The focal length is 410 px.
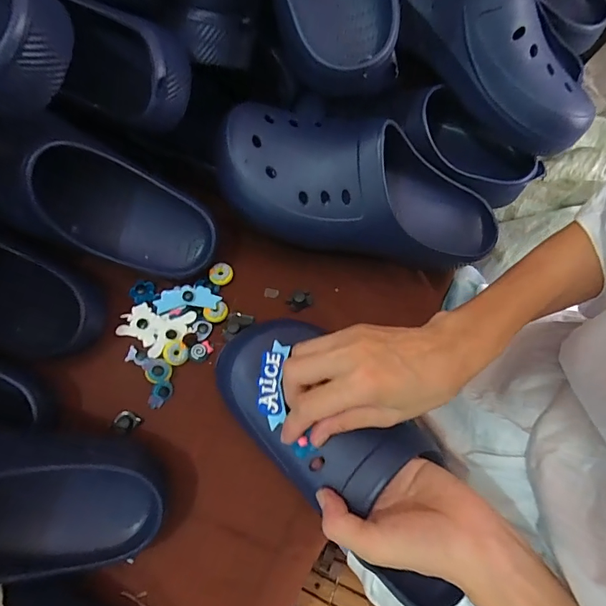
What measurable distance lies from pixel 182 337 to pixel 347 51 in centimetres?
28.7

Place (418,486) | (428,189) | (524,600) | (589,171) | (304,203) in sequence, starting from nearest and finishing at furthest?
1. (524,600)
2. (418,486)
3. (304,203)
4. (428,189)
5. (589,171)

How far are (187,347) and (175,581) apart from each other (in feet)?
0.648

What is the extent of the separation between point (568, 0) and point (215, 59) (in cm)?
47.0

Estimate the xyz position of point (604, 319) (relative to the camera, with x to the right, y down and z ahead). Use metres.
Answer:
(0.231, 0.012, 0.317)

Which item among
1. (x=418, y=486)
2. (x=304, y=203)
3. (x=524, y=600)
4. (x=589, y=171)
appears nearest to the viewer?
(x=524, y=600)

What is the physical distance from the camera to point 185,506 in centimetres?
36.7

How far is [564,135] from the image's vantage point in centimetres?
38.7

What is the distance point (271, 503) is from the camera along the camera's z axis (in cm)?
37.3

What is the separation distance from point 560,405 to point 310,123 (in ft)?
1.075

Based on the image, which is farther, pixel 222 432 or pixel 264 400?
pixel 222 432

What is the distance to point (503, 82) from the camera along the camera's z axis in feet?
1.241

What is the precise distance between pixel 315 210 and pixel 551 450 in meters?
0.273

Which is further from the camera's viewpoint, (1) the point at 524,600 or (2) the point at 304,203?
(2) the point at 304,203

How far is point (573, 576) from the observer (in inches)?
9.61

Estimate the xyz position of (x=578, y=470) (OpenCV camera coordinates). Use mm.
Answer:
(199, 121, 299)

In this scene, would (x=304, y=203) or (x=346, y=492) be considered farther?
(x=304, y=203)

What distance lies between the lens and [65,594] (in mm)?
326

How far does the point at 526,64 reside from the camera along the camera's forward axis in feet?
1.213

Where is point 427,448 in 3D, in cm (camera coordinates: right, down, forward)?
(9.6, 11.2, 32.0)

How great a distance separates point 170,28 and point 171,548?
445 mm

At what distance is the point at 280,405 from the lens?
30.8cm

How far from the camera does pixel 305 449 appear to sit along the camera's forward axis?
30.6 centimetres
